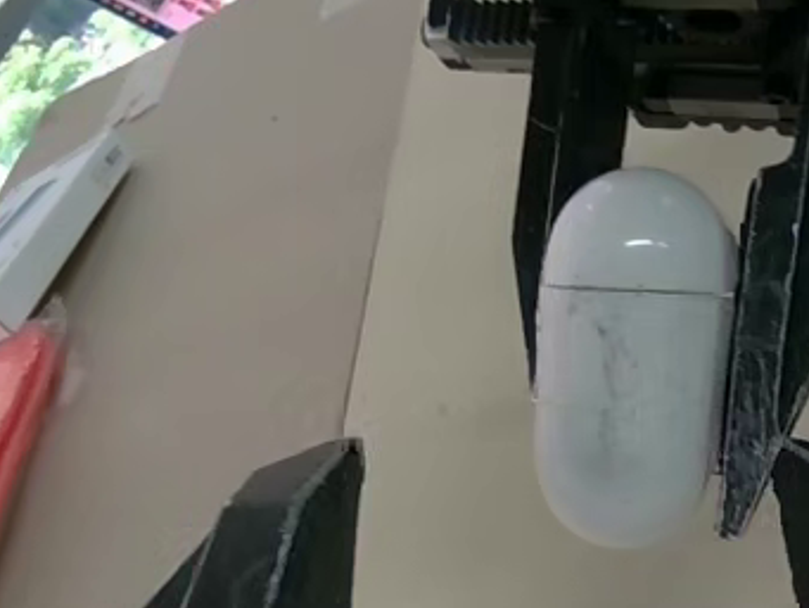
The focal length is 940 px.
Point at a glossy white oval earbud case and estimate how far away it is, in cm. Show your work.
Location: (641, 264)
Opposite edges: (610, 544), (650, 168)
Apparent span = √((650 − 610)² + (544 − 168)²) = 378 px
True span ≈ 4.8 cm
Distance = focal length × true span ÷ apparent span = 940 × 4.8 ÷ 378 = 11.9 cm
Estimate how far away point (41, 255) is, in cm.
47.9
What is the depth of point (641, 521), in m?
0.117
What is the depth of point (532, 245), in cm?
14.0
